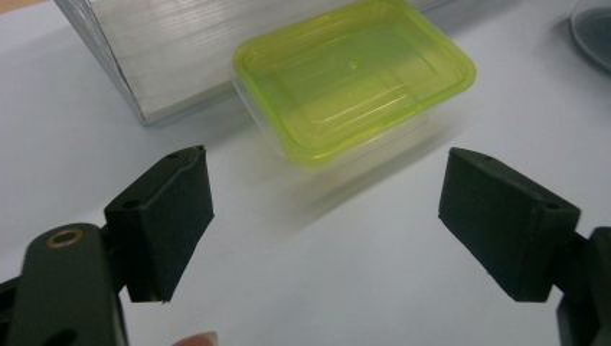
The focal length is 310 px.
Depth of the spot at x=494, y=206 from the viewer?
roughly 3.3 inches
What's the camera depth reading for the spot at x=464, y=264?
roughly 8.0 inches
Quick check: how far is the spot at x=278, y=105 from the spot at x=494, y=206?
roughly 5.9 inches
What's the distance from my viewpoint to the spot at x=392, y=178?
roughly 9.1 inches
How far away does the spot at x=278, y=105 sit from the point where this was shot?
roughly 8.1 inches
Using depth, how far is the spot at x=41, y=42 from the spot at x=299, y=139?
roughly 10.7 inches
The spot at x=503, y=65: more than 5 inches from the lens or not? Write 1 for yes and 0 for no.
1
Tell me how far into the scene the spot at x=41, y=42 sits, measured from the camera.
roughly 11.1 inches
